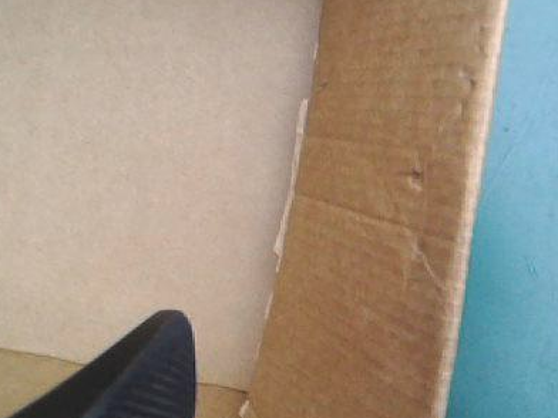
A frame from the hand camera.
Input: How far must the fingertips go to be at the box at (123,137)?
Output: 19.3 cm
